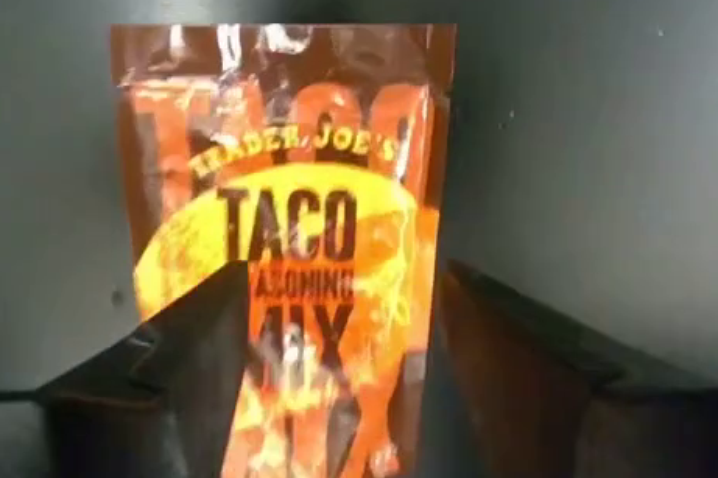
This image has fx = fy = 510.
the orange taco-seasoning packet at (x=285, y=220) ahead of fingertips along the gripper's pointing direction = 0.7 centimeters
the orange taco-seasoning packet at (x=285, y=220) side relative to gripper (left/right) = Left
